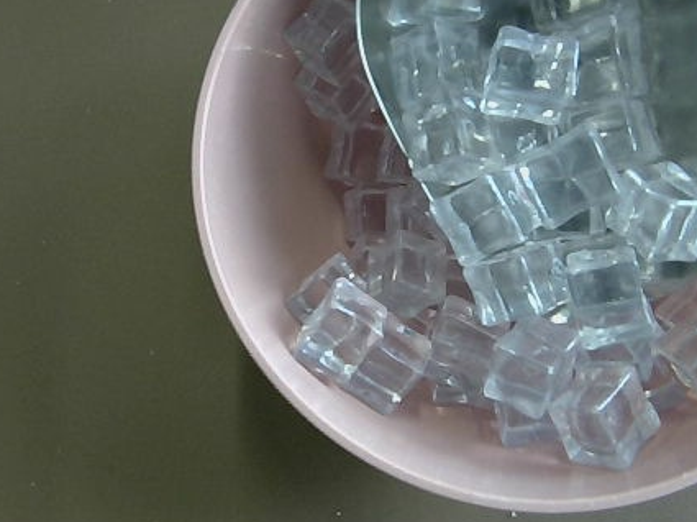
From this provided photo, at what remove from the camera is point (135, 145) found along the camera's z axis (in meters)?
0.324

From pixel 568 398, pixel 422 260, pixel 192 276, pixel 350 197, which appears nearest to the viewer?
pixel 568 398

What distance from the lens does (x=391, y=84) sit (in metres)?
0.234

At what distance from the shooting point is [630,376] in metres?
0.228

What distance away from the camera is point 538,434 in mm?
243

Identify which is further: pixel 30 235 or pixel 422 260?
pixel 30 235

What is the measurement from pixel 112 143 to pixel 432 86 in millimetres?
157

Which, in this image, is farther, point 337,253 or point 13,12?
point 13,12

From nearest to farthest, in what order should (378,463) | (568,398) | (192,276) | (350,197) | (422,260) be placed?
(378,463) → (568,398) → (422,260) → (350,197) → (192,276)

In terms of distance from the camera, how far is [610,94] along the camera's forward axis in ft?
0.745

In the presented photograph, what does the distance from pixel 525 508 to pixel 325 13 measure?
0.552 feet

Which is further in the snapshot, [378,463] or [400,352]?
[400,352]

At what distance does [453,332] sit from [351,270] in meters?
0.046

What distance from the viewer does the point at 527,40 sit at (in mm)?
222

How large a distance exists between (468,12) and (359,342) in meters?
0.108

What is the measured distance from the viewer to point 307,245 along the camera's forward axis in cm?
28.5

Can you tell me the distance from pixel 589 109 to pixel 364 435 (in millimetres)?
117

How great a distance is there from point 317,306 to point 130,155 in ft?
0.409

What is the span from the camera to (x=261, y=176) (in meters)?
0.259

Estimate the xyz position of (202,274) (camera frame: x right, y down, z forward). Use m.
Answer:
(-0.061, 0.006, 0.315)

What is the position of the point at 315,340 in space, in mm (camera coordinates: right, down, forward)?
(-10, 25, 235)

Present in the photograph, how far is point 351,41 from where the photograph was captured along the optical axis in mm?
254

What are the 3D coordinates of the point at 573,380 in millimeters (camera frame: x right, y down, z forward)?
(67, 36, 228)
